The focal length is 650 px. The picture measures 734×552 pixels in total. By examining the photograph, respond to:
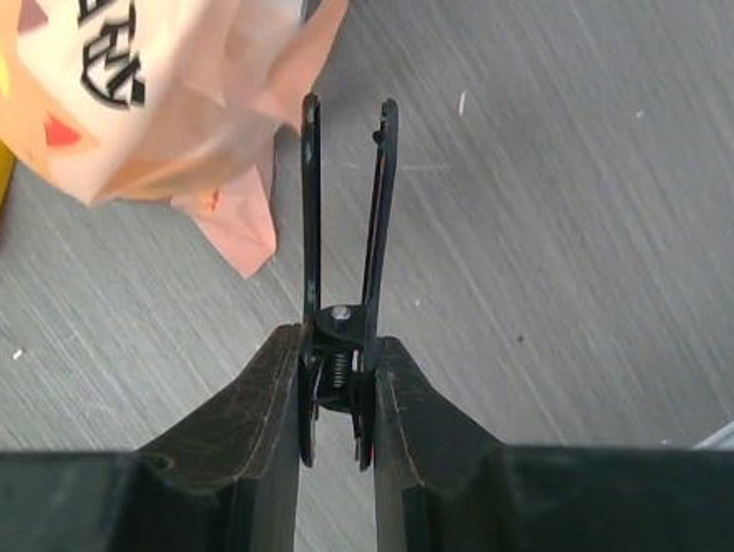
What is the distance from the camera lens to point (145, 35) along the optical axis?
16.1 centimetres

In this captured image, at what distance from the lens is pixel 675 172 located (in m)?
0.380

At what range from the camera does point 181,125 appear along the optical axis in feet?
0.657

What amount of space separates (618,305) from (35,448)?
0.337 m

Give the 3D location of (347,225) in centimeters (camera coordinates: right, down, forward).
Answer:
(-1.1, -2.8, 35.4)

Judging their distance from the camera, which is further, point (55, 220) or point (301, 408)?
point (55, 220)

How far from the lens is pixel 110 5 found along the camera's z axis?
16.4 centimetres

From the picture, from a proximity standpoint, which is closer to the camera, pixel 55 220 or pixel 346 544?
pixel 55 220

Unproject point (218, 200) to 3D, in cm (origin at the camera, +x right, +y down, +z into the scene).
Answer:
(-7.4, -3.8, 32.2)

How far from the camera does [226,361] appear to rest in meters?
0.354

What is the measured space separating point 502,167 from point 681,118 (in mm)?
111

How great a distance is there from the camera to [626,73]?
0.367 m

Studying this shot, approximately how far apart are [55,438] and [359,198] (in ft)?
0.683

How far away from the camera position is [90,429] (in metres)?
0.347

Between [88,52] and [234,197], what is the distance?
0.495ft

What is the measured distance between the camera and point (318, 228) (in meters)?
0.133

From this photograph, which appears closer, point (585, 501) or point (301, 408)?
point (585, 501)
